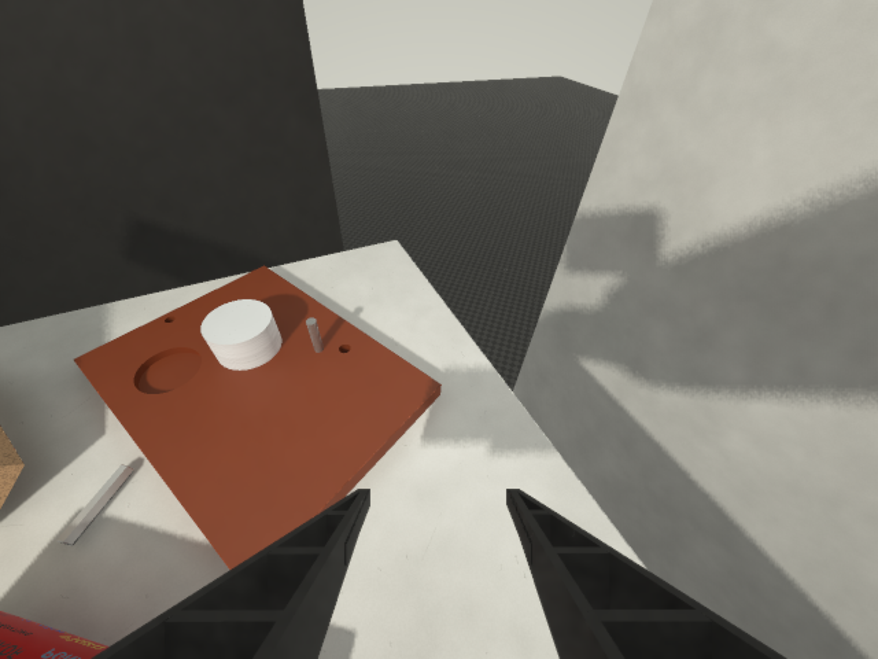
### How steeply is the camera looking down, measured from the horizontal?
46°

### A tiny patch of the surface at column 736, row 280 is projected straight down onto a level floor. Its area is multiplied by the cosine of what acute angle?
90°

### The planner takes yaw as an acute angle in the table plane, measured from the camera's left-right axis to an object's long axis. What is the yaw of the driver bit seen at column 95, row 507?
78°

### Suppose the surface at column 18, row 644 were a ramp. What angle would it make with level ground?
56°

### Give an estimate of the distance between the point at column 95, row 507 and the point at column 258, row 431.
8 centimeters

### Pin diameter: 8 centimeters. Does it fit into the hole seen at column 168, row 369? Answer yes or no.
no

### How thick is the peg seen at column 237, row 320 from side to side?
4 centimeters

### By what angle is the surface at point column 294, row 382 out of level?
0°

